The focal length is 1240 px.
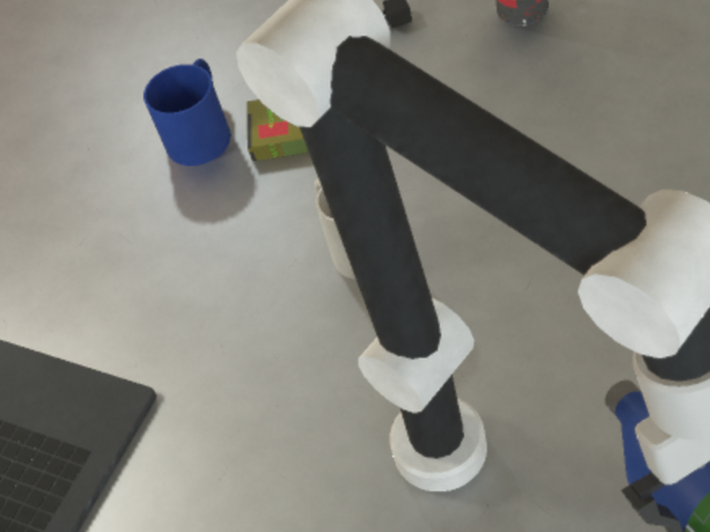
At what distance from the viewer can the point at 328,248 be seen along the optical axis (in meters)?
1.402

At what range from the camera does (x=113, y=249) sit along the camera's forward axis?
1.456m

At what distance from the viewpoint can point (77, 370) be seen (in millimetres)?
1345

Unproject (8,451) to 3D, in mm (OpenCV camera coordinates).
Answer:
(-360, 193, 1296)

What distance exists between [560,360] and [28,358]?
0.578 metres

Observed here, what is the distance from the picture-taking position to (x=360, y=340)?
1318 mm

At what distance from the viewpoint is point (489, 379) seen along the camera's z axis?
4.141 ft

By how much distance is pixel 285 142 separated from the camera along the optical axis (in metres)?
1.479

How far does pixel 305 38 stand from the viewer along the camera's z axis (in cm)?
78.1

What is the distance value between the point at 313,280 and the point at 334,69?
1.998 feet

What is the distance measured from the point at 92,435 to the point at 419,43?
64.8 centimetres

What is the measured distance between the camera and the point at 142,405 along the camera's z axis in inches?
51.28

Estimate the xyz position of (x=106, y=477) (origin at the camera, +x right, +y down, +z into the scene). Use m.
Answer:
(-0.252, 0.215, 1.262)

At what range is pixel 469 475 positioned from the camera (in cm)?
118.8

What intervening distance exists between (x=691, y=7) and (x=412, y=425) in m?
0.711

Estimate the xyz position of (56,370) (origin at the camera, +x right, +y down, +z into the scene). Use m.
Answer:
(-0.324, 0.113, 1.350)

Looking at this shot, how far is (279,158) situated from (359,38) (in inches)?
27.94
